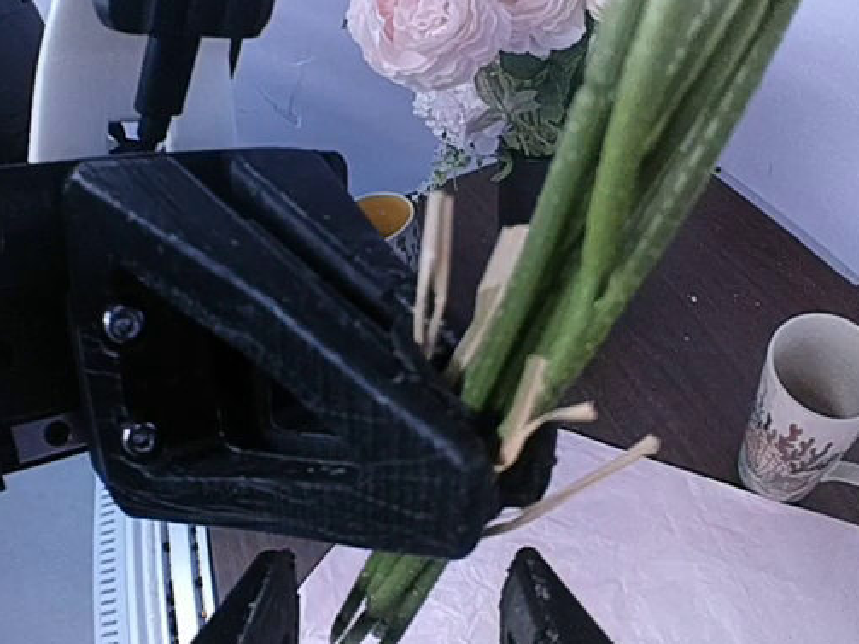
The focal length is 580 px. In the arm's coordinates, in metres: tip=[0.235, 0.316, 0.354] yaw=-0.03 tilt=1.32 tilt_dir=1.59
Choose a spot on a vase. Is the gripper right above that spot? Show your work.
Vase: pixel (518, 192)
Going straight down, the gripper lands at: (397, 576)
Error right in the picture: about 0.070 m
Error up in the picture: about 0.341 m
Picture right, in the arm's axes = (cos(yaw), sin(yaw)) = (cos(-0.03), sin(-0.03)) = (1.000, -0.030)
Picture up, in the arm's axes = (-sin(yaw), cos(yaw)) = (0.030, 1.000)
Move = error right * picture right + error up * picture up = 0.070 * (1.000, -0.030) + 0.341 * (0.030, 1.000) = (0.080, 0.339) m
Goal = tip + move = (0.235, 0.316) + (0.080, 0.339) = (0.315, 0.655) m
Length of the move = sqrt(0.080^2 + 0.339^2) = 0.348 m
Lined up (within 0.02 m)? 0.348 >= 0.02, so no
